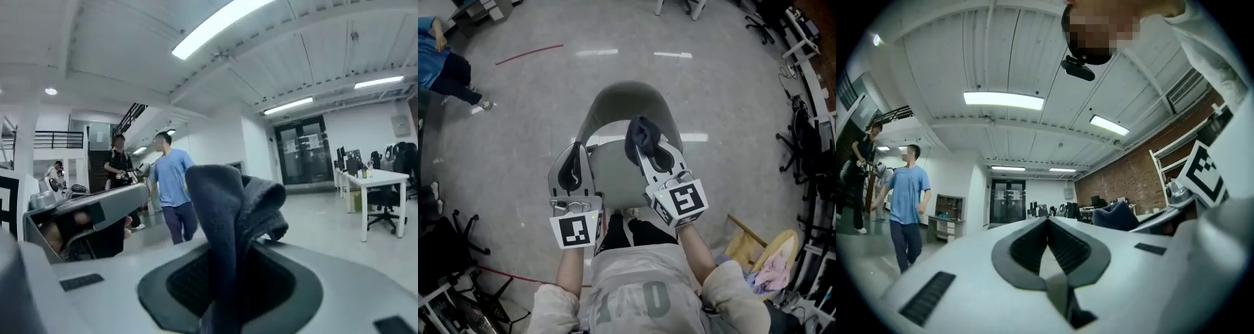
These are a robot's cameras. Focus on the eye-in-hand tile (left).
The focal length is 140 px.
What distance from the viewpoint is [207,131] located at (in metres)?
3.825

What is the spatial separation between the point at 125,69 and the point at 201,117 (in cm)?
238.8

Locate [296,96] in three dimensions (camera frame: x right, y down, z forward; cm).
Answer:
(204.8, -173.8, 279.8)

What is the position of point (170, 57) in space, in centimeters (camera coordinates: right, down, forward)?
(-62.4, -163.2, 181.4)

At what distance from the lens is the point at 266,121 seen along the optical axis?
4376mm

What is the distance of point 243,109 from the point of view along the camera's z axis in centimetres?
327.8

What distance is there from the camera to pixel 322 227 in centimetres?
169.2

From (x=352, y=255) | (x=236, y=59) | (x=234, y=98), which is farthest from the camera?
(x=234, y=98)

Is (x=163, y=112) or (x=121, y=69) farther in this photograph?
(x=163, y=112)

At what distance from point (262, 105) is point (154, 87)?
2626mm

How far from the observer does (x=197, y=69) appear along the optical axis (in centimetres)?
217.0

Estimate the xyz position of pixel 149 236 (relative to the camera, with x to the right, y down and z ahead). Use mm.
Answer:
(-1051, 1179, 2255)

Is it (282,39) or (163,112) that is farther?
(163,112)

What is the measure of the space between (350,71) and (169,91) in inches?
151.80

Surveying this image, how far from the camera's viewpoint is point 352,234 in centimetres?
120.3

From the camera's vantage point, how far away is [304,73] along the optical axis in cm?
209.9

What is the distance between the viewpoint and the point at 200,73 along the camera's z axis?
86.12 inches

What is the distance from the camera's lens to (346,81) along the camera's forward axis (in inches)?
76.00

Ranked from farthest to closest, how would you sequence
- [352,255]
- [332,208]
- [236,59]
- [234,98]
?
[234,98] → [332,208] → [236,59] → [352,255]

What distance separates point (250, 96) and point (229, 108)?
1.941 feet

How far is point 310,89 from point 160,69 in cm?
320.2

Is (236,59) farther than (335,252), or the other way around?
(236,59)

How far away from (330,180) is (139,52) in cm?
562.9
